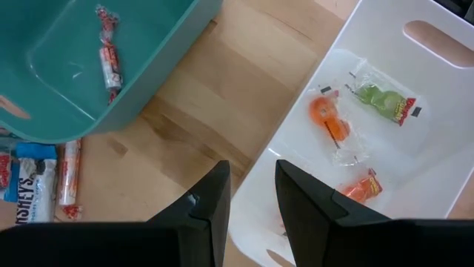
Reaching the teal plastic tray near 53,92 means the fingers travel 175 mm to the left, 13 mm up and 118 mm forward.
